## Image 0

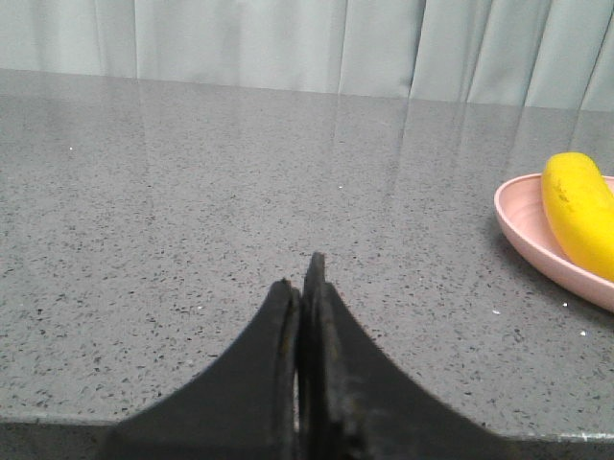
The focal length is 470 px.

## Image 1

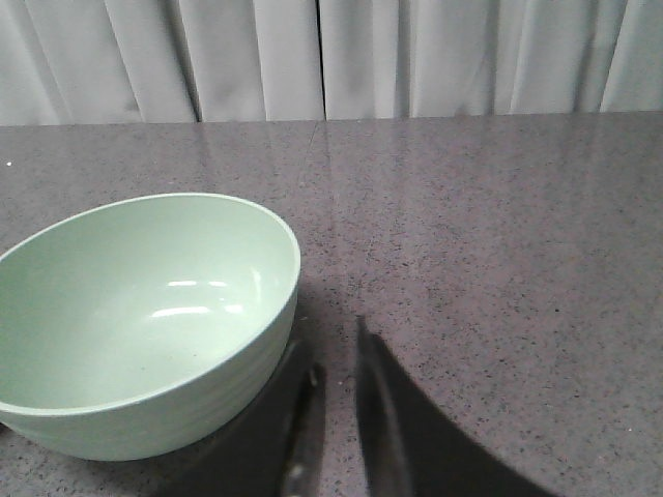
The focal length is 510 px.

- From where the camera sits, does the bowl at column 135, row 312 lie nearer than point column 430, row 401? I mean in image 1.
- No.
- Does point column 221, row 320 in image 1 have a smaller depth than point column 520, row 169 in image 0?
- Yes.
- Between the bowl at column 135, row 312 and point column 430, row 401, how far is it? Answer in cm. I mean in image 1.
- 34.6 centimeters.
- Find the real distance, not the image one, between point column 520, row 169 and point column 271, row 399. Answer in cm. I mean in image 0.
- 47.6 centimeters.
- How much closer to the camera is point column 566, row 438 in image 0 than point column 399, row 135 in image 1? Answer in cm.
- 51.1 centimeters.
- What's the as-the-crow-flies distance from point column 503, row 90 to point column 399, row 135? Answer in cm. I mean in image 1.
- 16.3 centimeters.
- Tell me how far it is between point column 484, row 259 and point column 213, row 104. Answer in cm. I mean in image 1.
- 49.5 centimeters.
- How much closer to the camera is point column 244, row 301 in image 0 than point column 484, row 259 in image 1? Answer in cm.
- 20.4 centimeters.
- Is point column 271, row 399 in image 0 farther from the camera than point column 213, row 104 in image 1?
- No.
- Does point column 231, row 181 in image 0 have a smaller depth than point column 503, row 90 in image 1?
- Yes.
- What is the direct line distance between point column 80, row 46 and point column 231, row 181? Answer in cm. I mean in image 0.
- 48.6 centimeters.
